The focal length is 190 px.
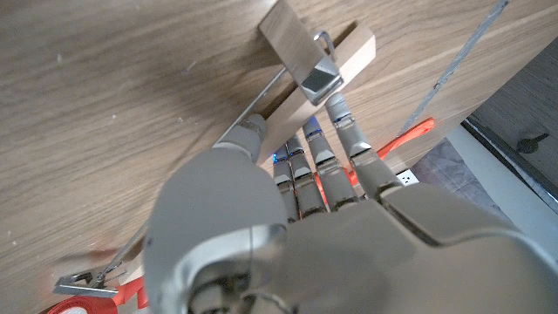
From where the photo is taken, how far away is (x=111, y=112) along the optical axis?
97 millimetres

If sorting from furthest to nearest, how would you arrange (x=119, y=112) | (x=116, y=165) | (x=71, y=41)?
(x=116, y=165), (x=119, y=112), (x=71, y=41)

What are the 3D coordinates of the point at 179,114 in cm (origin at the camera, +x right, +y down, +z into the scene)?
(-5.5, -2.5, 11.2)

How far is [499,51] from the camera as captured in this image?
0.191 m

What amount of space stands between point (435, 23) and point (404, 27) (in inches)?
1.12

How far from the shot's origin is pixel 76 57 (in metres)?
0.076

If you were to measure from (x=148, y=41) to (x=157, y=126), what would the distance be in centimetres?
4.5

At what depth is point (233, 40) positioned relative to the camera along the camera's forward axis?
93 mm

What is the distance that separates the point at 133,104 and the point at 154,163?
46mm

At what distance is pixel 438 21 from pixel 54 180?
25.9cm

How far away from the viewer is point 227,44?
3.67 inches

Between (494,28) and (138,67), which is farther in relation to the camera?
(494,28)

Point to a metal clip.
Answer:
(319, 78)

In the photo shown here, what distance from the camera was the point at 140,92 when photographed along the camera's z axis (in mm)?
95

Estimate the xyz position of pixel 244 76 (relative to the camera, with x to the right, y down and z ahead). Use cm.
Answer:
(-1.7, -4.4, 10.9)

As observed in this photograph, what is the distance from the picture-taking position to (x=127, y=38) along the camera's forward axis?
7.7 centimetres

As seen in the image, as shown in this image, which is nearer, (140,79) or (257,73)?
(140,79)

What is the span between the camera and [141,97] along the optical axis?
9.7 cm
